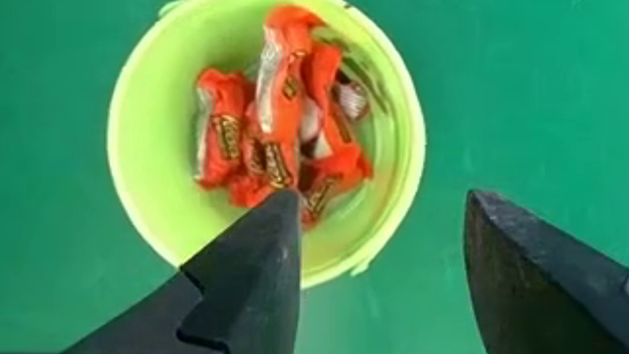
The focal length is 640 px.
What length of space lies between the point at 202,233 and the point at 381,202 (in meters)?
0.097

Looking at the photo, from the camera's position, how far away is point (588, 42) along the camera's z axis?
394 millimetres

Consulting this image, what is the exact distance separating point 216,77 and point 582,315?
12.46 inches

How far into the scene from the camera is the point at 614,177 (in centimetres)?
39.5

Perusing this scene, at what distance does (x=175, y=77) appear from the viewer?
1.125 ft

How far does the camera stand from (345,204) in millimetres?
389

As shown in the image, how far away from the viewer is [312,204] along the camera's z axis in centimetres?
37.9

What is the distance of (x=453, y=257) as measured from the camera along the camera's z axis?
405 millimetres

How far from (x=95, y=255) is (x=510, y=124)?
28.1 centimetres

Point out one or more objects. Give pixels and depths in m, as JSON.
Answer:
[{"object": "lime-green bowl", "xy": [263, 132], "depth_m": 0.344}]

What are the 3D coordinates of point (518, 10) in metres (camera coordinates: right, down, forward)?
(0.131, -0.107, 0.398)

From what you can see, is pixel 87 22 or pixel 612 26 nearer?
pixel 612 26

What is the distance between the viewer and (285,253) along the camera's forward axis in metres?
0.086

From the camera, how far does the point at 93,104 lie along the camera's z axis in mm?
424

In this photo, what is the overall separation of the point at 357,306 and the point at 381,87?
14.7cm

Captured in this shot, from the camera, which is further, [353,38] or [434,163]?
[434,163]

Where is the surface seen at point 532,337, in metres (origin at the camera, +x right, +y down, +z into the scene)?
(0.028, 0.020, 0.082)

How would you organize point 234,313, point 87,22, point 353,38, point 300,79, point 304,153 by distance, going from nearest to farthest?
point 234,313 < point 353,38 < point 300,79 < point 304,153 < point 87,22
